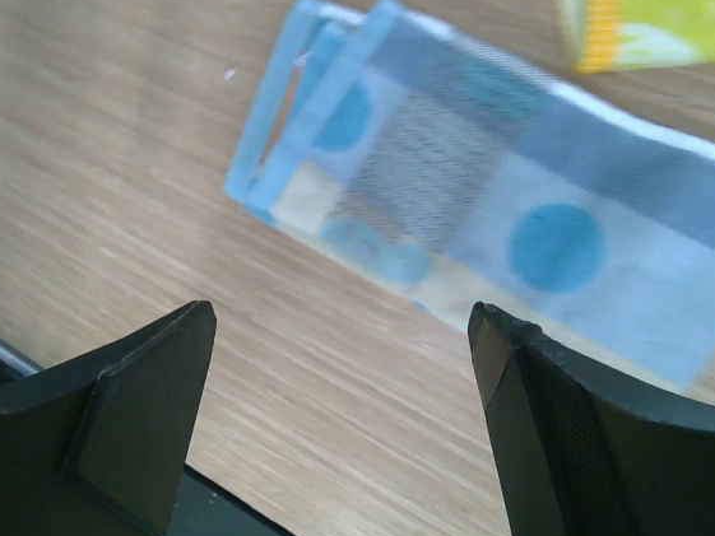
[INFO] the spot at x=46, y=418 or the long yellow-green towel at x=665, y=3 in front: The spot at x=46, y=418.
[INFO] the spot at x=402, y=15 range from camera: 24.9 cm.
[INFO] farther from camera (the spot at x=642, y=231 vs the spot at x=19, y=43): The spot at x=19, y=43.
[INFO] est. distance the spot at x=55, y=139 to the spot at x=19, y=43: 7.1 cm.
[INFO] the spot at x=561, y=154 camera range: 23.3 cm.
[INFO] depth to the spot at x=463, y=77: 24.0 cm.
